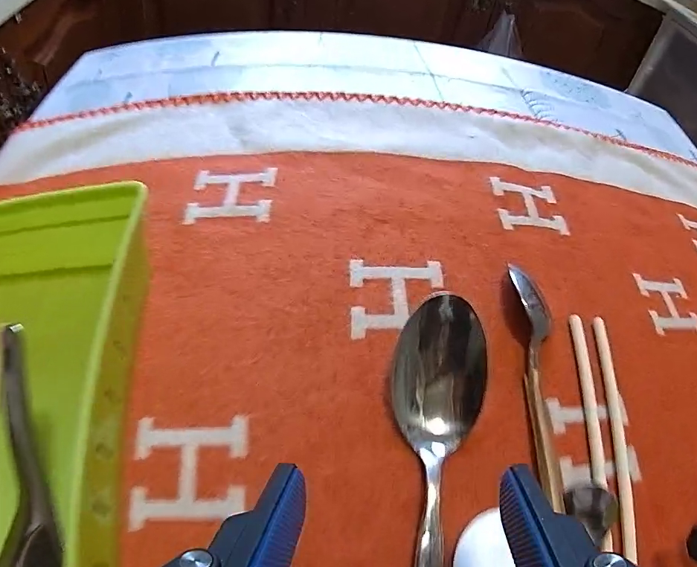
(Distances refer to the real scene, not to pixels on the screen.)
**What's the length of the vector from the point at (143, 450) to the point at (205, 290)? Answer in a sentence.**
I get 3.1 inches.

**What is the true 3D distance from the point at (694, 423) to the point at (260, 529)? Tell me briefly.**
Estimated: 8.9 inches.

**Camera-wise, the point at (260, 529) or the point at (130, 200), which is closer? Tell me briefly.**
Should be the point at (260, 529).

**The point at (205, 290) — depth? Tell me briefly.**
Looks like 8.1 inches.

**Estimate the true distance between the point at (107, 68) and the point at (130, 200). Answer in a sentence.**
It comes to 10.9 inches.

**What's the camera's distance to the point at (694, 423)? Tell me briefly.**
Estimated at 7.3 inches.

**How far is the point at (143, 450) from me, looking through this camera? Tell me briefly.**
Somewhere near 6.2 inches.

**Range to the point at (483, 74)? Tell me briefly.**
Somewhere near 15.4 inches.

